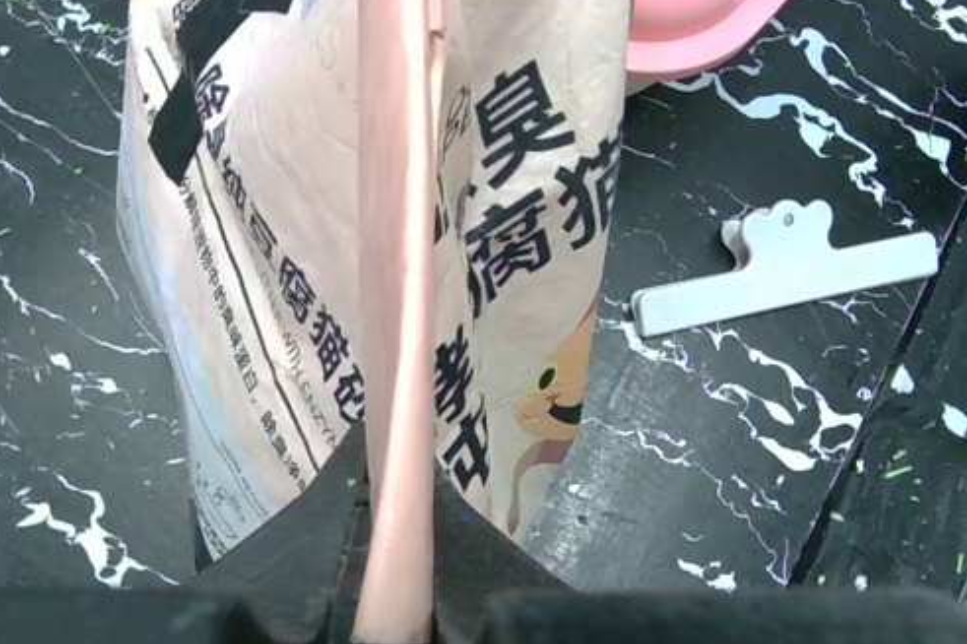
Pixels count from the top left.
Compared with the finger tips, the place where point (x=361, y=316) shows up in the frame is higher.
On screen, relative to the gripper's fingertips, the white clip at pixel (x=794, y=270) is higher.
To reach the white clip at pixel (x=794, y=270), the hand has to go right.
